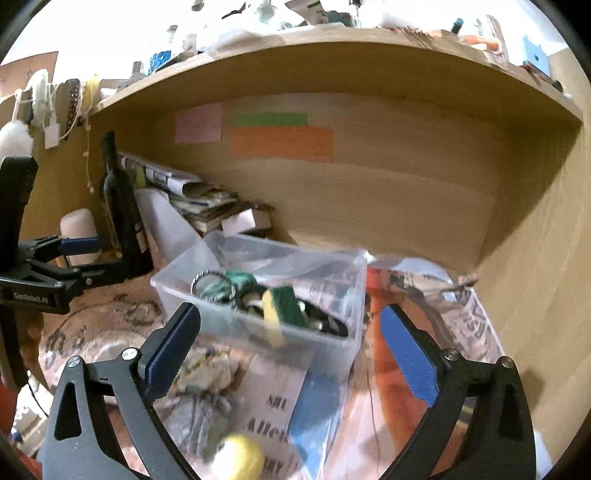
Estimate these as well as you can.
> Estimate the distance that separates the shelf located at (332,52) and the yellow-and-green sponge located at (281,310). [cm]
around 26.2 cm
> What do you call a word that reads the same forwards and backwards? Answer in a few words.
A palindrome
> How far into the scene is the dark wine bottle located at (118,199), counting from the camera, in cm?
around 31.9 cm
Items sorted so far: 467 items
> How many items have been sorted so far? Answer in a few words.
467 items
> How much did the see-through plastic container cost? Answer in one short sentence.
I can't tell its price from the photo.
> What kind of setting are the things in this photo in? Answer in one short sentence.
They are in a cluttered space with light wooden walls and a shelf above.
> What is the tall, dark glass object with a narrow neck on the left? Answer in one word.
Bottle
